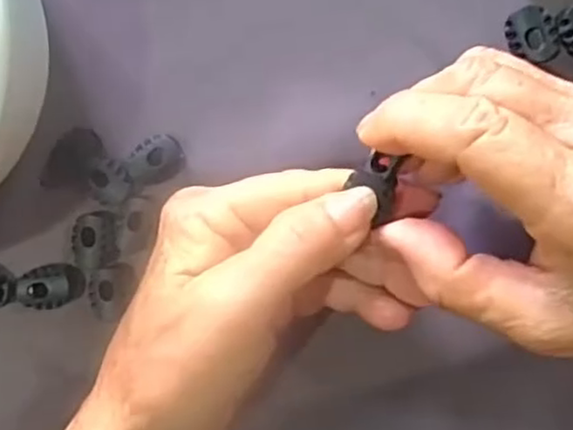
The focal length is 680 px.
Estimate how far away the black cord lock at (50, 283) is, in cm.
27.3
